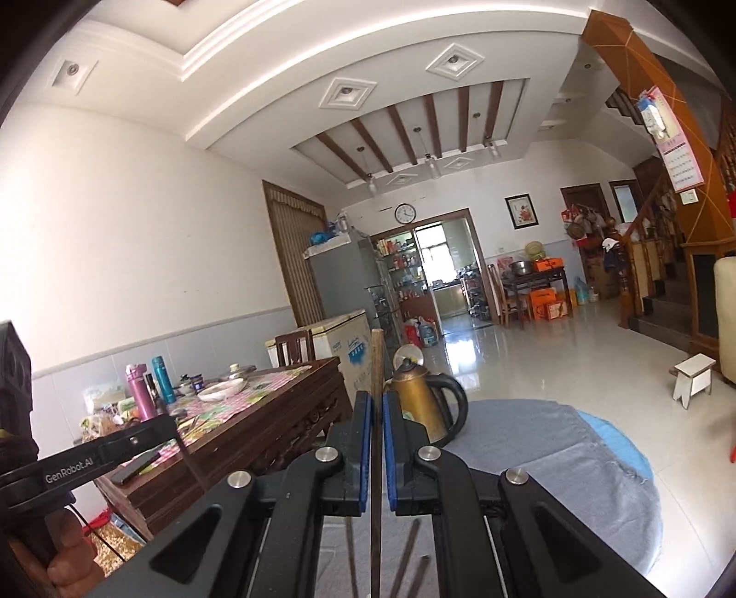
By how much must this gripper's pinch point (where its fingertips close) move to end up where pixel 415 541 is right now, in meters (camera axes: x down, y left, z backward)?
(0.316, -0.067, -0.227)

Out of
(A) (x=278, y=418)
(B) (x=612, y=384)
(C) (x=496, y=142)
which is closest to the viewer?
(A) (x=278, y=418)

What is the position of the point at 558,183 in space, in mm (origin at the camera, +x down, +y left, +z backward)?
(-2455, -3241, -3705)

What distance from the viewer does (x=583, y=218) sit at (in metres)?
3.674

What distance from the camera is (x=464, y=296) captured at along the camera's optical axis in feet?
16.478

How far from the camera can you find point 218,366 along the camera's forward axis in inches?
67.03

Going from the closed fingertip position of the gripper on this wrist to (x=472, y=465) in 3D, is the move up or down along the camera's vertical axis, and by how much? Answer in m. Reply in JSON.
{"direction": "down", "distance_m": 0.271}

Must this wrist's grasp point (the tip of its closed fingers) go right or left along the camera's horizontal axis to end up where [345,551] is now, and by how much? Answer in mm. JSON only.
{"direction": "left", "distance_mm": 50}

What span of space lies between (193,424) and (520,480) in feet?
2.702

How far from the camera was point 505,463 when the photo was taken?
49.6cm

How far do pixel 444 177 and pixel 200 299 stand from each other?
4213 mm

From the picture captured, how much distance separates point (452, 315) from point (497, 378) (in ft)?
9.492

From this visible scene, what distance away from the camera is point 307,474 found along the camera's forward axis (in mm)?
69

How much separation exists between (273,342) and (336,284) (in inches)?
55.47

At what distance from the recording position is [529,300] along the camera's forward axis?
3.916 metres

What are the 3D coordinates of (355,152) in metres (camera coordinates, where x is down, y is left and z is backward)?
(-2.131, 0.223, -3.031)

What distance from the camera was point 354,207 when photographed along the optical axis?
4759mm

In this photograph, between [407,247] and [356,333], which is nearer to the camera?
[356,333]

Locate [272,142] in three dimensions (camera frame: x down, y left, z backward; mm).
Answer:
(-1749, 972, -2191)

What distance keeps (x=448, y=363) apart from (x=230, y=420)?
2.893 m

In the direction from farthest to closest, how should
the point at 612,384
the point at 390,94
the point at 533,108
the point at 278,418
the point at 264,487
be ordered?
the point at 533,108
the point at 390,94
the point at 612,384
the point at 278,418
the point at 264,487

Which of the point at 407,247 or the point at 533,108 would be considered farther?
the point at 407,247

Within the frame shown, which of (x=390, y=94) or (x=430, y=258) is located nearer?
(x=390, y=94)

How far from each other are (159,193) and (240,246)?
90.4 centimetres

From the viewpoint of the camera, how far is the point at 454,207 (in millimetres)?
4347

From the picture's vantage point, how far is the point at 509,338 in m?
3.430

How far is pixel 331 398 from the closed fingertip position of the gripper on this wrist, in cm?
101.4
